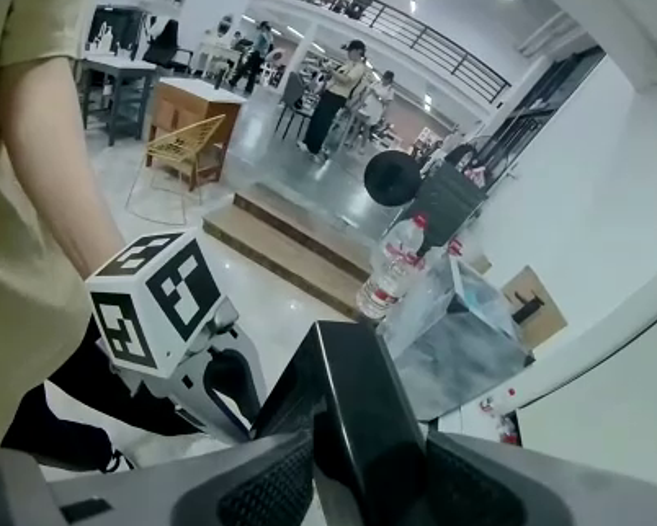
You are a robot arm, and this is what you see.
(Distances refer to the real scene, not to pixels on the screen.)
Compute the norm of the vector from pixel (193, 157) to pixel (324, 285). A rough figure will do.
1.5 metres.
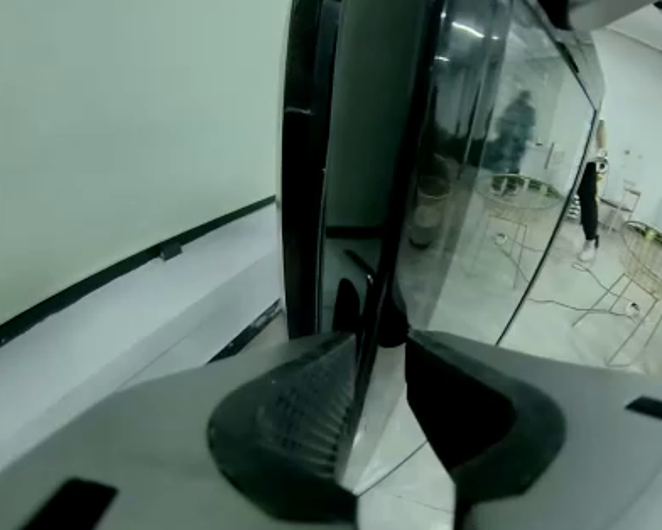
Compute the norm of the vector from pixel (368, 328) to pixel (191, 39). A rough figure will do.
0.9 metres.
